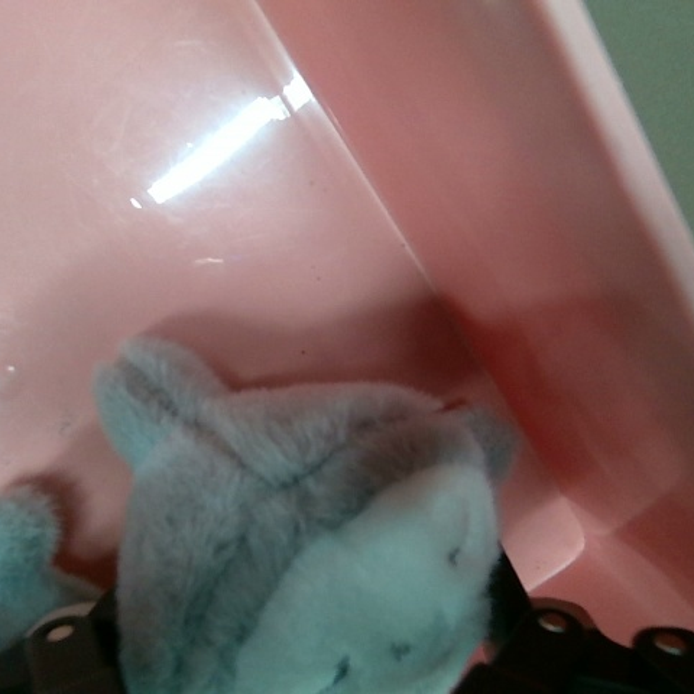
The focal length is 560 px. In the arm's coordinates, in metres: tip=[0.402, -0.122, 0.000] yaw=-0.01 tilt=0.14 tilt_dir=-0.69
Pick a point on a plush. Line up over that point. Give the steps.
Plush: at (310, 550)
Where the gripper would land: (322, 543)
Offset right in the picture ≈ -0.004 m
Offset up in the picture ≈ 0.027 m
Picture right, in the arm's axes = (cos(yaw), sin(yaw)) = (cos(-0.01), sin(-0.01)) = (1.000, -0.010)
Picture up, in the arm's axes = (-sin(yaw), cos(yaw)) = (0.010, 1.000)
Move = offset right × picture right + offset up × picture up = -0.004 × (1.000, -0.010) + 0.027 × (0.010, 1.000) = (-0.004, 0.027) m
Goal = tip + move = (0.402, -0.122) + (-0.004, 0.027) = (0.398, -0.095) m
Length of the move = √((-0.004)² + 0.027²) = 0.027 m
Lined up to begin with (within 0.02 m)? 0.027 ≥ 0.02, so no
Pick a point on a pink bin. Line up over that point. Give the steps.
Pink bin: at (409, 191)
Where the gripper would land: (322, 543)
Offset right in the picture ≈ 0.021 m
Offset up in the picture ≈ 0.101 m
Picture right, in the arm's axes = (cos(yaw), sin(yaw)) = (cos(-0.01), sin(-0.01)) = (1.000, -0.010)
Picture up, in the arm's axes = (-sin(yaw), cos(yaw)) = (0.010, 1.000)
Move = offset right × picture right + offset up × picture up = 0.021 × (1.000, -0.010) + 0.101 × (0.010, 1.000) = (0.022, 0.101) m
Goal = tip + move = (0.402, -0.122) + (0.022, 0.101) = (0.424, -0.021) m
Length of the move = √(0.022² + 0.101²) = 0.103 m
Lined up to begin with (within 0.02 m)? 0.103 ≥ 0.02, so no
